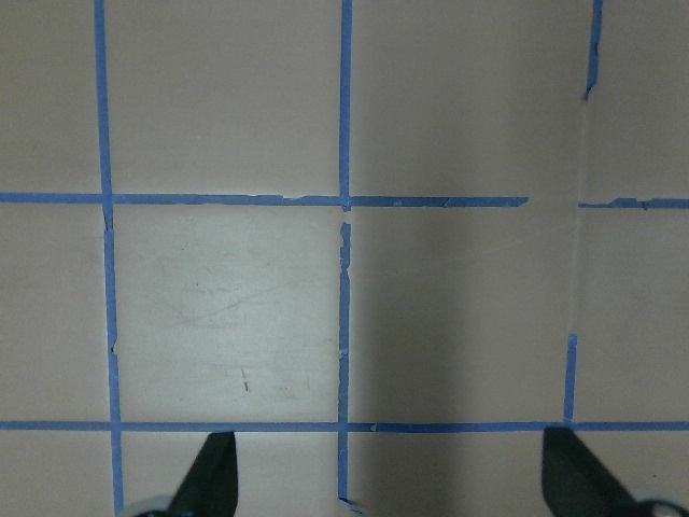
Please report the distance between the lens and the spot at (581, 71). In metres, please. 0.495 m
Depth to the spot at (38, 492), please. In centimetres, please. 54.4 cm
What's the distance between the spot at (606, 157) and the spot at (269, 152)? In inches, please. 13.4 in
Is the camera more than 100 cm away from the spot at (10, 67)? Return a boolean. False
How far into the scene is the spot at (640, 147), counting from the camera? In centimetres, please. 50.4 cm
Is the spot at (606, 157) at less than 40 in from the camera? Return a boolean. True
